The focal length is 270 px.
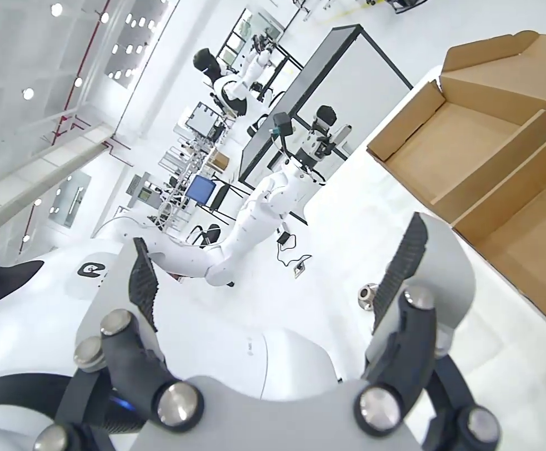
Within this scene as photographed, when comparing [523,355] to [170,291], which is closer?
[523,355]

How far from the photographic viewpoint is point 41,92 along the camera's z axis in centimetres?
489.2

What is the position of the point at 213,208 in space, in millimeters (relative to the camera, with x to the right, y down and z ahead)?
(-795, -201, 3424)

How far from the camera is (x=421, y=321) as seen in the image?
7.3 centimetres

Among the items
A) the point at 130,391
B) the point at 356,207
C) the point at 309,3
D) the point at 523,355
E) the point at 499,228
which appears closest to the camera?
the point at 130,391

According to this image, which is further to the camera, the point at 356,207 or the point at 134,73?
the point at 134,73

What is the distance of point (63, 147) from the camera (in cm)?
565.2

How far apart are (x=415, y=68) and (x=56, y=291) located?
107.81 inches

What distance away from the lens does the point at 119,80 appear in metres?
5.951

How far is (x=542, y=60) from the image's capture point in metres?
0.492

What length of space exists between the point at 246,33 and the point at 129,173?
163.13 inches

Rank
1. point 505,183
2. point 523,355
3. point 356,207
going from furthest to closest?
point 356,207
point 505,183
point 523,355

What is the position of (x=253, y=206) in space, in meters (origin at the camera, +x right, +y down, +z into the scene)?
(-0.062, -0.047, 0.705)

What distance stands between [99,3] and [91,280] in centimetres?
695.5

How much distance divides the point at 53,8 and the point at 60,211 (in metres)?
3.952

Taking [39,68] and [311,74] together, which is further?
[39,68]

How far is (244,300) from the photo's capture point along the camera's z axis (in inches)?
108.84

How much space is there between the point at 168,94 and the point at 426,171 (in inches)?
267.10

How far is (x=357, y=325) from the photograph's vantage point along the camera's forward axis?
1.726 feet

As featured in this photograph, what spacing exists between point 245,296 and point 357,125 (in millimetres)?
2175

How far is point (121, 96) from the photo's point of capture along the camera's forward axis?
611.2 centimetres

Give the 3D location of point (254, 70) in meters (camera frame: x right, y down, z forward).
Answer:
(-0.154, -1.097, 1.892)

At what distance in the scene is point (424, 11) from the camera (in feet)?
8.153
